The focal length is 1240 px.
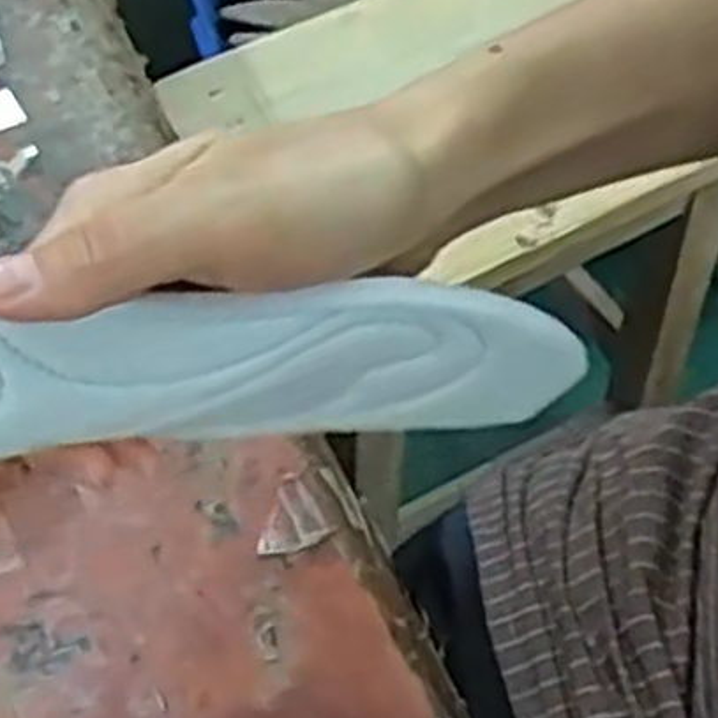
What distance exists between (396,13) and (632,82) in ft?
1.773

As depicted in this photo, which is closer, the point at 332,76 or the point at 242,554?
the point at 242,554

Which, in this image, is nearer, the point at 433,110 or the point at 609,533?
the point at 433,110

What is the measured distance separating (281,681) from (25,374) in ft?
0.447

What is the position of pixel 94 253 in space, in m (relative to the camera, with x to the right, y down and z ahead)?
(-0.056, -0.022, 0.261)

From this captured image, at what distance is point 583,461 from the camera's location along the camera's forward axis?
0.502 m

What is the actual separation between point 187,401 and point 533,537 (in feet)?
0.688

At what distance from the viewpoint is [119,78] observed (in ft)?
1.705

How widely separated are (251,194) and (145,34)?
1.438 meters

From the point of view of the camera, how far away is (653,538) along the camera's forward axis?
0.437m

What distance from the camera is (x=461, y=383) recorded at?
1.159ft

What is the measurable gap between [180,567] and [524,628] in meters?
0.138

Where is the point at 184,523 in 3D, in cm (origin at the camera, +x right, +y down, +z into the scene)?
(-5.6, 5.3, 39.6)

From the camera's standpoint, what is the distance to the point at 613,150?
341 mm

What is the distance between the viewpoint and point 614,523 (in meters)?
0.453

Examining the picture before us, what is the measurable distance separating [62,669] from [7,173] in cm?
21.0

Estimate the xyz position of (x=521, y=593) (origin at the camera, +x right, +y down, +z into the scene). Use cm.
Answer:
(6.1, 8.8, 46.2)

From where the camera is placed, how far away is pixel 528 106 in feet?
1.024

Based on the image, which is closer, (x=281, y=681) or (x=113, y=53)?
(x=281, y=681)

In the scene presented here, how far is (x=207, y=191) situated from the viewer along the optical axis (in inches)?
10.35

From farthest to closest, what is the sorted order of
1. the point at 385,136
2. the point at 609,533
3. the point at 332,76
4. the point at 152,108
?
the point at 332,76
the point at 152,108
the point at 609,533
the point at 385,136

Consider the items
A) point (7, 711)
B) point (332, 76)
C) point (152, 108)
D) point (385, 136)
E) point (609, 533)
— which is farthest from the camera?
point (332, 76)

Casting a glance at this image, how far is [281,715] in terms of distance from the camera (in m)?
0.356
